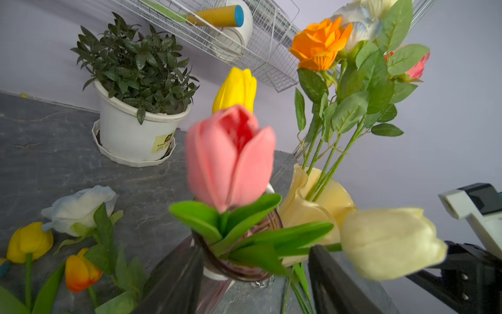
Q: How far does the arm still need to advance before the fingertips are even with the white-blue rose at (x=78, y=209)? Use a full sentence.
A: The remaining forward travel before the fingers are even with the white-blue rose at (x=78, y=209) is 11.3 cm.
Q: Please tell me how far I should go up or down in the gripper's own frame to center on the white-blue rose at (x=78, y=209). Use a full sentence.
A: The gripper's vertical error to the white-blue rose at (x=78, y=209), expressed in its own frame, is 7.5 cm down.
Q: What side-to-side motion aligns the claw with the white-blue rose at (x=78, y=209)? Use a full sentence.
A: Measured sideways from the fingers, the position of the white-blue rose at (x=78, y=209) is 22.9 cm to the left.
